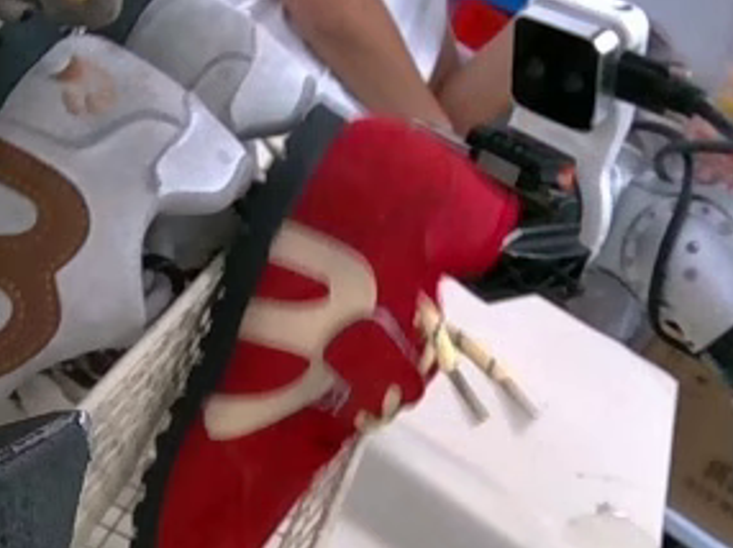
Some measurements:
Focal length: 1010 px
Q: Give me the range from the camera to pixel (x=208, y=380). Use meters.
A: 0.300 meters
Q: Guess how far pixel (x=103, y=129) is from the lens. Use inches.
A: 9.6 inches
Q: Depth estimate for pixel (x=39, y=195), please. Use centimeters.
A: 23.7 centimeters
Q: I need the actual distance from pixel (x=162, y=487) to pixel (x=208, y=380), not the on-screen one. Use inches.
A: 1.5 inches
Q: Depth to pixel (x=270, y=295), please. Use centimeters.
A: 29.6 centimeters
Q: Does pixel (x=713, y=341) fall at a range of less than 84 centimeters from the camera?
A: yes
